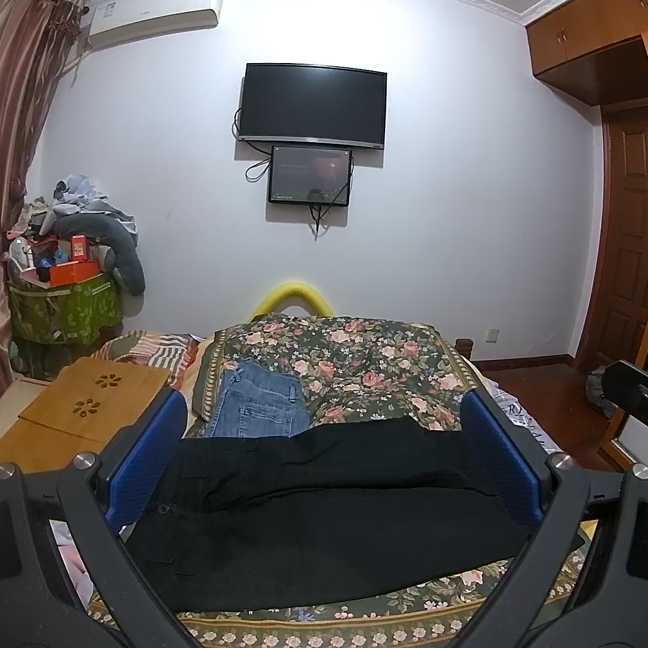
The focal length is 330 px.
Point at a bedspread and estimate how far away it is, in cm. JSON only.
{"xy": [365, 359], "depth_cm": 92.3}
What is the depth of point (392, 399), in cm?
65.7
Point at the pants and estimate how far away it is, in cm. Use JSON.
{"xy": [322, 509], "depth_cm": 34.6}
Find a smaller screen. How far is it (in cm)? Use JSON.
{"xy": [311, 175], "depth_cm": 152.0}
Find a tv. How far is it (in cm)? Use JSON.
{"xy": [311, 106], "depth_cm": 142.8}
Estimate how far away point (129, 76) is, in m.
1.32
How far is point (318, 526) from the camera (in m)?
0.31
